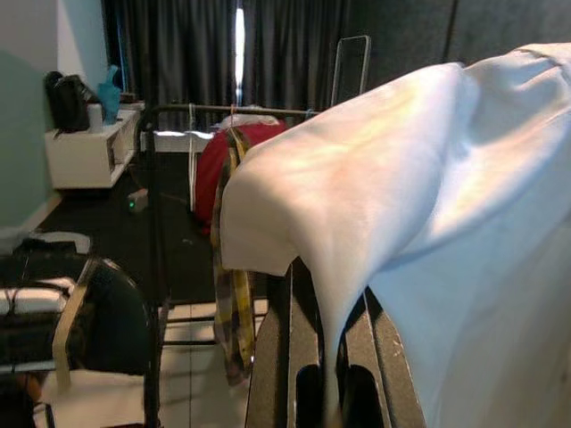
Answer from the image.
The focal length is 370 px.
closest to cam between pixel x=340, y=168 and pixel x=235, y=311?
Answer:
pixel x=340, y=168
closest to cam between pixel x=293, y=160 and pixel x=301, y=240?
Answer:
pixel x=301, y=240
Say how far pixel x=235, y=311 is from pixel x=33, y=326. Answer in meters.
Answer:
0.464
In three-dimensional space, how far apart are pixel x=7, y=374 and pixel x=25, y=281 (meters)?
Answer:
0.122
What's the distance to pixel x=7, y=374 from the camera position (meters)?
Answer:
0.475
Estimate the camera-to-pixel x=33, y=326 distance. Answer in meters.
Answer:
0.478
